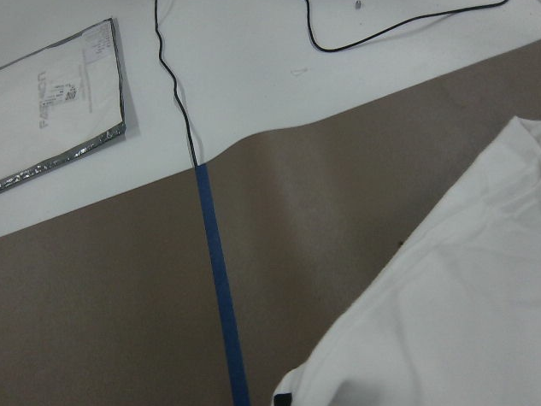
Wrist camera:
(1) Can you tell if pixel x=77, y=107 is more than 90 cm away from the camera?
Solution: no
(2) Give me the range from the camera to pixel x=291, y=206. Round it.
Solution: 29 cm
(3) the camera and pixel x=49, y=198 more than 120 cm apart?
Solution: no
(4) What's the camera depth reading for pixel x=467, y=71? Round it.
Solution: 31 cm
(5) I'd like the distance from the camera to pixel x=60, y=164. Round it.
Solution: 52 cm
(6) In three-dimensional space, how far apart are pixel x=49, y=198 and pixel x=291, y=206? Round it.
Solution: 36 cm
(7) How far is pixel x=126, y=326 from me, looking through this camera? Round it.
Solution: 27 cm
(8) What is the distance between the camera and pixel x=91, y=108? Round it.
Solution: 56 cm
